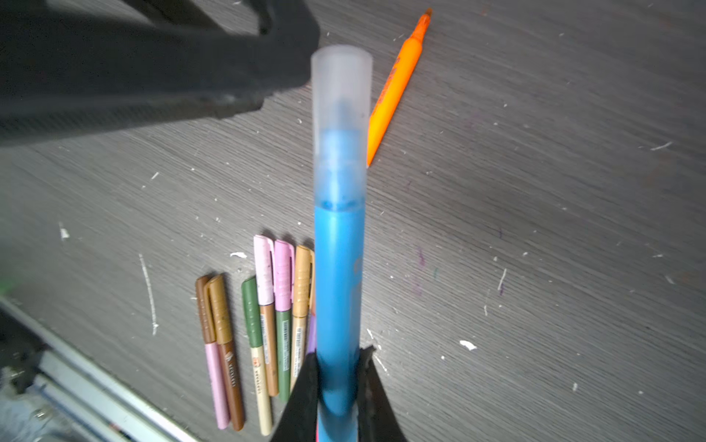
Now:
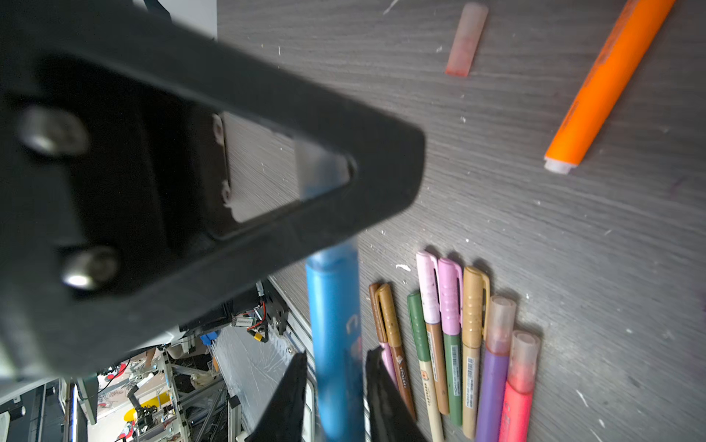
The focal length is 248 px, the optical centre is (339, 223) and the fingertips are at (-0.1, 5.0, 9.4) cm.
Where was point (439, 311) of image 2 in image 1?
[273, 291]
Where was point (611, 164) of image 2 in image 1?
[383, 169]
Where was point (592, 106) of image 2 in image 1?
[376, 128]
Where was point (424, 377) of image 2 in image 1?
[256, 364]
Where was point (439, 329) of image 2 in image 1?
[272, 309]
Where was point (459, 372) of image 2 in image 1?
[289, 345]
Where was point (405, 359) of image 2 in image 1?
[235, 354]
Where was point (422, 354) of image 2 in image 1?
[255, 340]
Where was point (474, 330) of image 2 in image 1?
[303, 300]
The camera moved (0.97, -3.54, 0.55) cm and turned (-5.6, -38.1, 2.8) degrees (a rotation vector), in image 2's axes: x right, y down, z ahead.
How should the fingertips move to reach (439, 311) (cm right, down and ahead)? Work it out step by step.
Same point in image 1: (273, 291)
Lens distortion: small
Without the rotation = (273, 291) rotated by (5.6, 38.1, -2.8) degrees = (448, 267)
Disparity in y = 267 − 311 = -44 px
Pixels from centre = 267 − 223 = 44 px
Depth = (focal length × move down − pixels from centre × move ahead) ÷ disparity = (248 × (-3.54) − 44 × 0.55) ÷ (-44) = (-877.92 − 24.2) ÷ (-44) = -902.12 ÷ (-44) = 20.5 cm
Right of the camera ≈ 8.3 cm
Down from the camera ≈ 6.8 cm
From the fingertips = (right, down, depth) − fingertips = (8.3, 6.8, 20.5) − (-0.1, 5.0, 9.4) = (8.4, 1.8, 11.1) cm
Between the fingers? no
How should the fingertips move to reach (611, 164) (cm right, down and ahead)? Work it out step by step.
Same point in image 1: (383, 169)
Lens distortion: small
Without the rotation = (383, 169) rotated by (5.6, 38.1, -2.8) degrees = (617, 100)
Disparity in y = 100 − 164 = -64 px
Pixels from centre = 100 − 223 = -123 px
Depth = (focal length × move down − pixels from centre × move ahead) ÷ disparity = (248 × (-3.54) − (-123) × 0.55) ÷ (-64) = (-877.92 − (-67.65)) ÷ (-64) = -810.27 ÷ (-64) = 12.7 cm
Right of the camera ≈ 14.0 cm
Down from the camera ≈ -2.8 cm
From the fingertips = (right, down, depth) − fingertips = (14.0, -2.8, 12.7) − (-0.1, 5.0, 9.4) = (14.1, -7.8, 3.3) cm
Between the fingers? no
